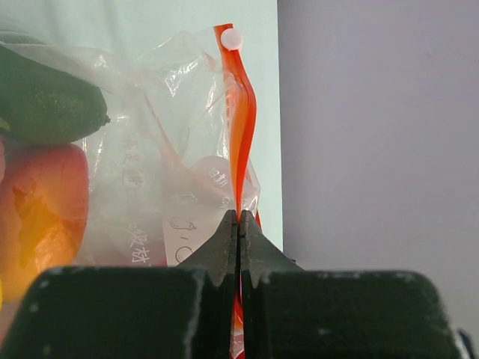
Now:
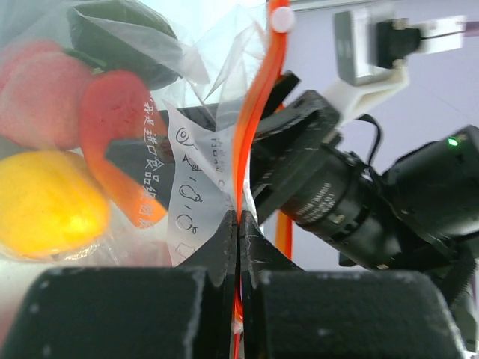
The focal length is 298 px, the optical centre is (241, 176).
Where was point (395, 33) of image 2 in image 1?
moved
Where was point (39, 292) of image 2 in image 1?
on the gripper
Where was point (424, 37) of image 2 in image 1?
moved
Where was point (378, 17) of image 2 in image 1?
out of view
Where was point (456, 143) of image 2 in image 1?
moved
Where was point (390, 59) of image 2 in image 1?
moved
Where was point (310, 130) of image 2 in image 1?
moved
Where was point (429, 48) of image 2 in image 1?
moved
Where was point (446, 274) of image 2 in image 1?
out of view
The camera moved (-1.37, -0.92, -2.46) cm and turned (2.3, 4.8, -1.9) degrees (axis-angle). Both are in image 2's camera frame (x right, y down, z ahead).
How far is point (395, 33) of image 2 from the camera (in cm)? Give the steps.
In image 1: it moved, so can't triangulate
Depth by eye ≈ 15.9 cm
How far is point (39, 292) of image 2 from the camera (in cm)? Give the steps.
In image 1: it moves with the camera, so can't triangulate
Depth by eye ≈ 3.5 cm
